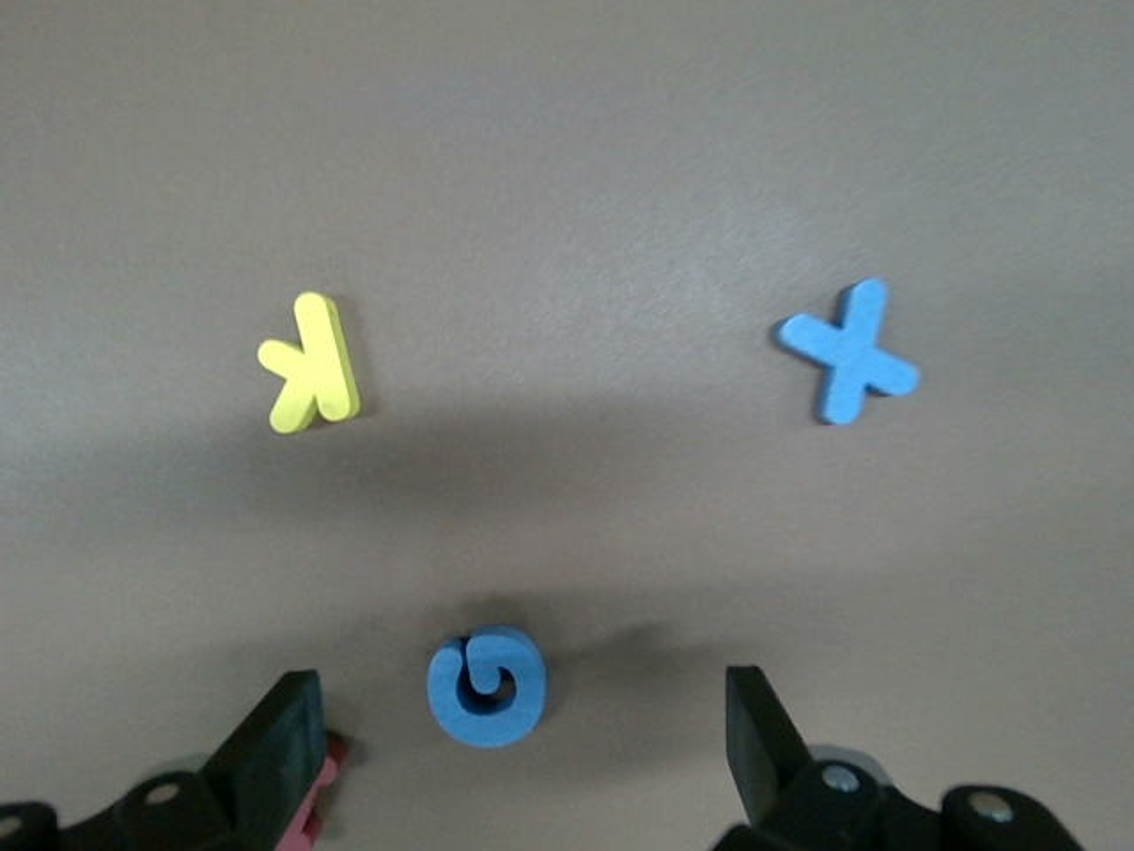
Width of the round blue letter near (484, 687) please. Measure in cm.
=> 3.1
